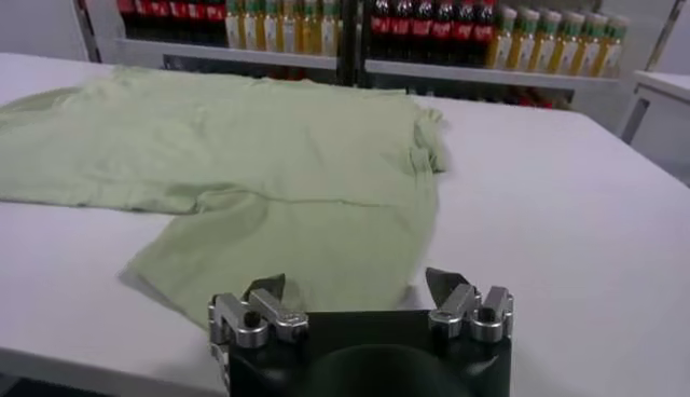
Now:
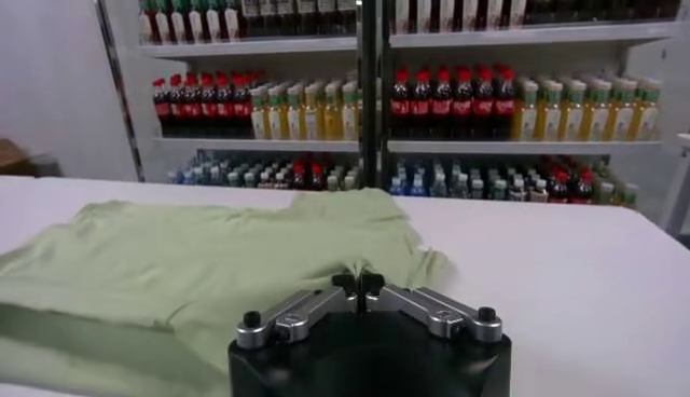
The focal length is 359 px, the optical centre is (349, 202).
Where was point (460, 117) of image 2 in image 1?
[439, 39]
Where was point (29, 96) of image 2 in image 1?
out of view
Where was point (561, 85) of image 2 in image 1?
[538, 15]
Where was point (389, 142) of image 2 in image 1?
[367, 62]
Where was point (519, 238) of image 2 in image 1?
[482, 128]
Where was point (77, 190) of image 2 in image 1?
[44, 66]
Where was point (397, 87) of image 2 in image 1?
[378, 4]
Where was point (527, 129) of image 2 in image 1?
[501, 58]
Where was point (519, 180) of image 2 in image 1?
hidden
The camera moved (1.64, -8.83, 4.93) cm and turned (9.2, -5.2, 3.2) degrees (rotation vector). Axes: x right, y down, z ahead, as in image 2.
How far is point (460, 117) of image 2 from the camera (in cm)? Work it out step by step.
Same point in image 1: (439, 39)
Lens distortion: small
With the camera's turn undone = (439, 39) rotated by (-9.2, 5.2, -3.2) degrees = (461, 96)
Disparity in y = 96 - 117 = -21 px
Pixels from centre = 96 - 202 = -106 px
Depth = (focal length * move down - pixels from centre * move ahead) / disparity = (359 * (-8.83) - (-106) * 4.93) / (-21) = (-3169.97 - (-522.58)) / (-21) = -2647.39 / (-21) = 126.1 cm
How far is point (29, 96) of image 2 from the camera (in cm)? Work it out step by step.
Same point in image 1: out of view, so can't triangulate
Depth by eye ≈ 228.9 cm
